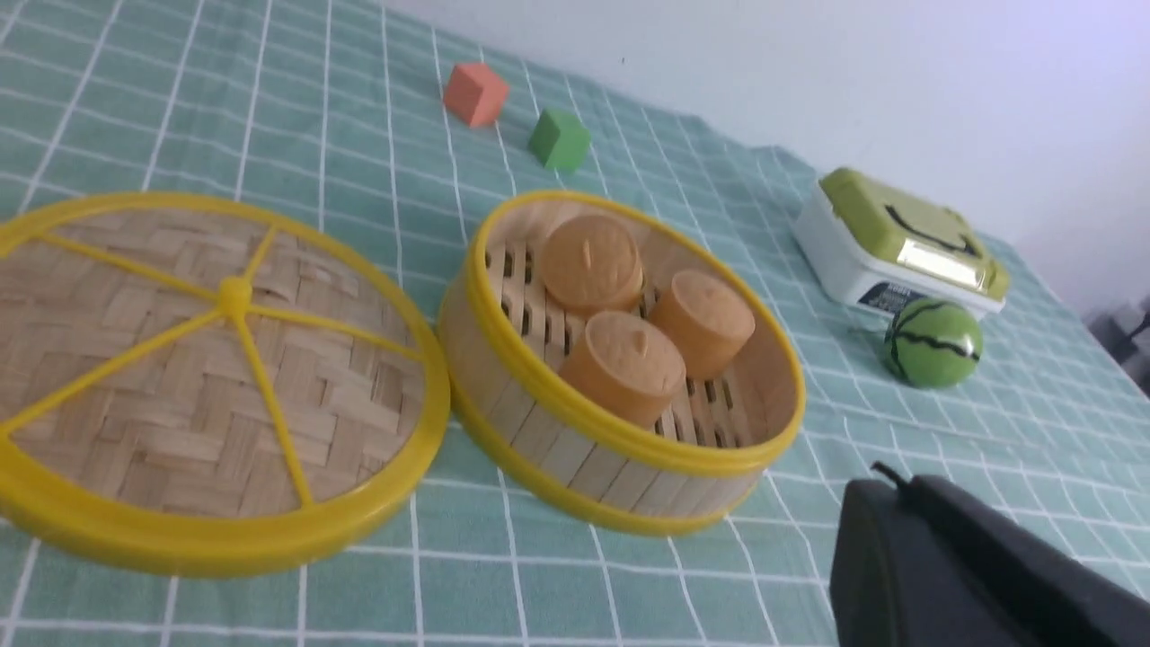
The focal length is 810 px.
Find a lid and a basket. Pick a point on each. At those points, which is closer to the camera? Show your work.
Lid: pixel (908, 230), depth ≈ 73.6 cm
Basket: pixel (652, 482), depth ≈ 41.2 cm
Comparison: 41.2 < 73.6
Closer: basket
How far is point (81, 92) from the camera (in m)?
0.482
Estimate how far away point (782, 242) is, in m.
0.819
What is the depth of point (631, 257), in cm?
49.7
